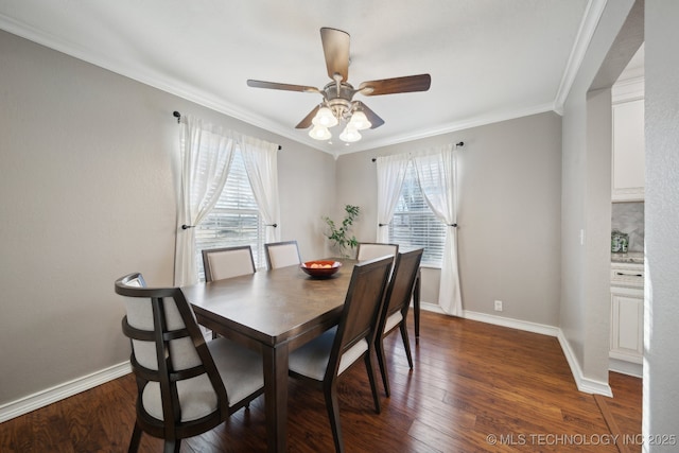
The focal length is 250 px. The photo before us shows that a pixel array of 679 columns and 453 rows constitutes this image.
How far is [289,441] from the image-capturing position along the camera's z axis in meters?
1.38

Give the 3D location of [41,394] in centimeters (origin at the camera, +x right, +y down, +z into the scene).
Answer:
(-203, 114, 167)

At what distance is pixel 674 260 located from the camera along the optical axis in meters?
0.73

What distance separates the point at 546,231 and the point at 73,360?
14.5ft

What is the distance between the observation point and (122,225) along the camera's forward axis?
2.05 meters

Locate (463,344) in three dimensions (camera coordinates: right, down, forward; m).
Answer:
(1.25, 1.19, 2.49)

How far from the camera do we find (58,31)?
1.69 meters

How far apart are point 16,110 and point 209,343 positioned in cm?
199

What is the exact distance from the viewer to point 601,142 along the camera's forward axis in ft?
5.50

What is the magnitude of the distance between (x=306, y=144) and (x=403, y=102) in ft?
5.43

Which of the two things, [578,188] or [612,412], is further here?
[578,188]

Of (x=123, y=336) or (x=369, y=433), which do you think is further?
(x=123, y=336)

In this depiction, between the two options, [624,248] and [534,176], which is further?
[534,176]

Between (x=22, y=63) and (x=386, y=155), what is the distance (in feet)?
11.7

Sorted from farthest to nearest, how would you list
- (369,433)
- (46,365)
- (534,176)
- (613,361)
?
(534,176), (613,361), (46,365), (369,433)

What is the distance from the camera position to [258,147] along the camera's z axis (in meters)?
3.08

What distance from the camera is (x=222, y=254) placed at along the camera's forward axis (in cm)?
217

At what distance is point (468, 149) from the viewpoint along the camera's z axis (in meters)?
3.15

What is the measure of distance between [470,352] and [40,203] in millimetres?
3623

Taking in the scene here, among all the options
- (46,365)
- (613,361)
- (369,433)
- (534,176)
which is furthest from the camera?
(534,176)

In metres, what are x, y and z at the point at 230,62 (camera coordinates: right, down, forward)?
(-0.90, -1.37, 2.04)

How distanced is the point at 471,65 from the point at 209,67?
7.31 ft

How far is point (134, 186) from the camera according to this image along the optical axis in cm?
211
